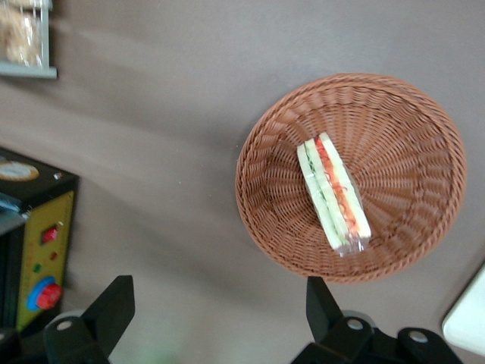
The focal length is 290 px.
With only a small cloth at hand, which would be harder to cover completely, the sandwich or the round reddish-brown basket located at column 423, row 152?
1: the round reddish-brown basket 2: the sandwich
1: the round reddish-brown basket
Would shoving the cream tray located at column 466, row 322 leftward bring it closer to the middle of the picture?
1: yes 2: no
1: yes
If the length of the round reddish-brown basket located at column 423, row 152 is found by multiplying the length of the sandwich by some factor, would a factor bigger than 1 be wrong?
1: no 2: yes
1: no
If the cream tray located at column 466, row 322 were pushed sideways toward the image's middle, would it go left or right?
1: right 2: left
2: left
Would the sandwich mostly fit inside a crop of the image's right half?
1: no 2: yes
2: yes
